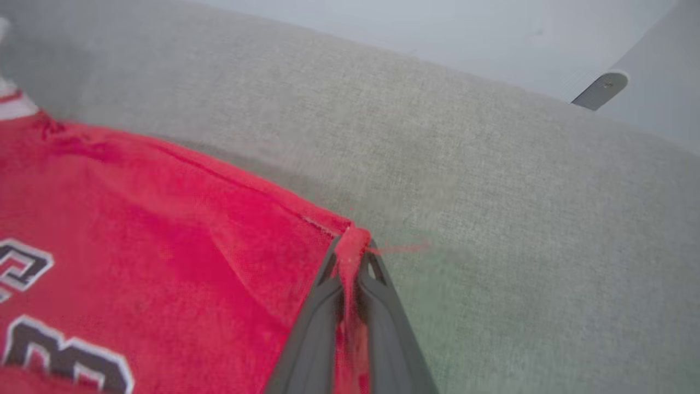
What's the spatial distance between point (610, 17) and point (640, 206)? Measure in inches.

9 in.

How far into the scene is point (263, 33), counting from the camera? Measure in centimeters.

24 cm.

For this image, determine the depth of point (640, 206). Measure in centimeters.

19 cm.

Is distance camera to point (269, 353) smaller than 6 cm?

No.

